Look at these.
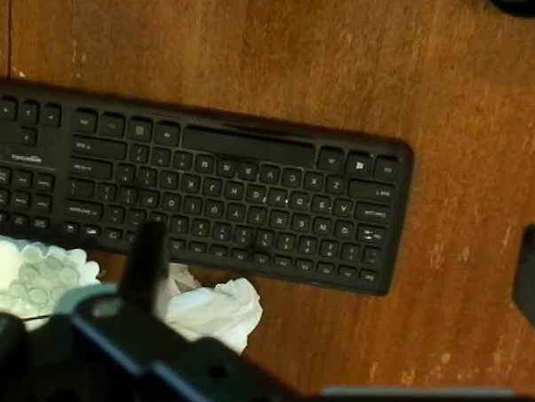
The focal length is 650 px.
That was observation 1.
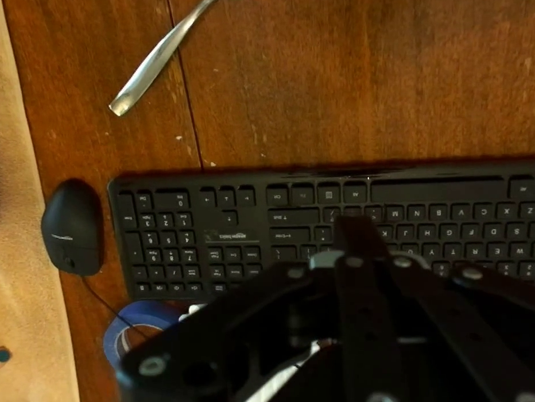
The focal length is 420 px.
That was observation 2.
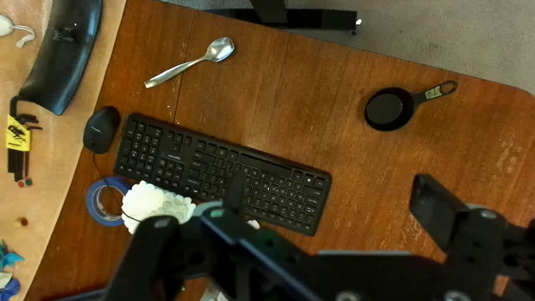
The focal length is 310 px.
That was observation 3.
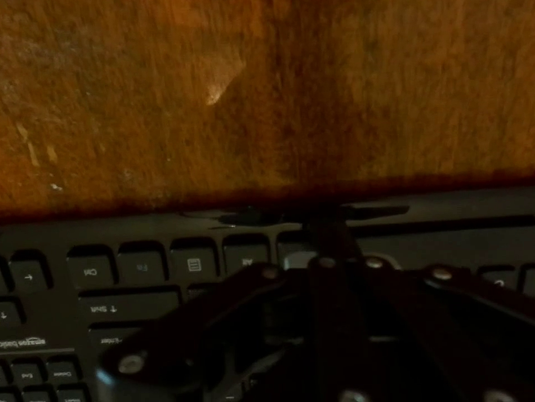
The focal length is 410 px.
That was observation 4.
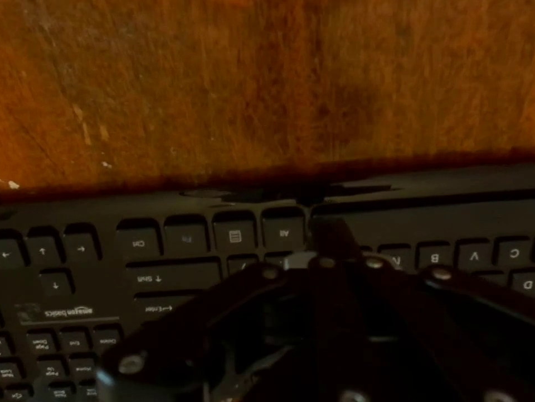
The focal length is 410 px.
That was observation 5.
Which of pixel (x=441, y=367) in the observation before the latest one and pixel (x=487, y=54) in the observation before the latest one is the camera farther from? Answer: That would be pixel (x=487, y=54) in the observation before the latest one.
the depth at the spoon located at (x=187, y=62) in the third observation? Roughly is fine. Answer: I'd estimate 624 millimeters.
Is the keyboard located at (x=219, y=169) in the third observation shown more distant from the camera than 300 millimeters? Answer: Yep
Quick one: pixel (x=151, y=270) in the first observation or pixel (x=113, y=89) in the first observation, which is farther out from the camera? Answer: My answer is pixel (x=113, y=89) in the first observation.
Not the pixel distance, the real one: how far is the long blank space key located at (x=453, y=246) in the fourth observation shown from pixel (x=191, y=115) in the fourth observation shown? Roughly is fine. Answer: The distance is about 128 millimeters.
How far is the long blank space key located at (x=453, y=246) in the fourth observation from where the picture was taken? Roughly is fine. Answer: It's roughly 185 millimeters from the lens.
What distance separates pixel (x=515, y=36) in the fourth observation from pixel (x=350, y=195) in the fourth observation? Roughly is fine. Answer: My estimate is 86 millimeters.
